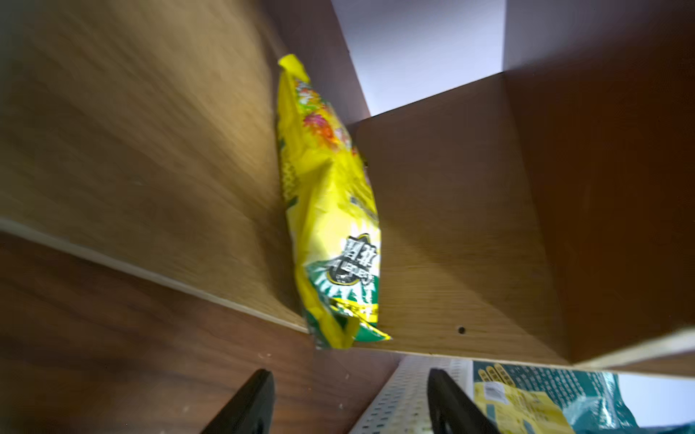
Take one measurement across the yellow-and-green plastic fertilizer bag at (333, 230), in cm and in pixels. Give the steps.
Actual span ≈ 14.1 cm
Edges: (313, 89), (350, 345)
Span in pixels = √((350 − 313)² + (345 − 89)²) = 259 px
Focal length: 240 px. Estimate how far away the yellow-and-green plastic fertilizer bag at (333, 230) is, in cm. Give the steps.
Depth = focal length × actual span ÷ span in pixels = 240 × 14.1 ÷ 259 = 13.1 cm
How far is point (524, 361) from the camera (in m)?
0.148
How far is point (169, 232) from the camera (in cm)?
9.4
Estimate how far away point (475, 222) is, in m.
0.194
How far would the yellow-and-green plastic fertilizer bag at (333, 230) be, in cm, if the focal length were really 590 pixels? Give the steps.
Depth = focal length × actual span ÷ span in pixels = 590 × 14.1 ÷ 259 = 32.1 cm
